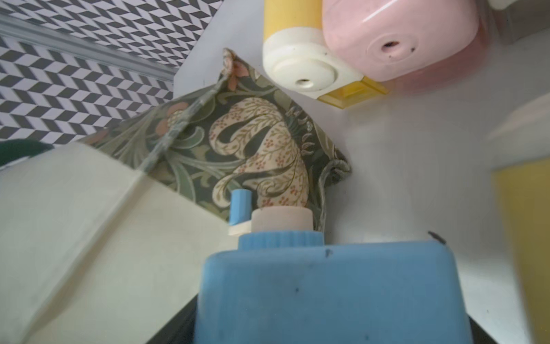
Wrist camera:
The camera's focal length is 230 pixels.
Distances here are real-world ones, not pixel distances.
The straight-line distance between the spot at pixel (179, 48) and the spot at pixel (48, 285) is 24.4 in.
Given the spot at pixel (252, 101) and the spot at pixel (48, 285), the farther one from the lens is the spot at pixel (252, 101).
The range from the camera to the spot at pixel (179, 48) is 24.0 in.
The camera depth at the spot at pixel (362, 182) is 6.6 in.
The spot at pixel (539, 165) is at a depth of 3.4 in.
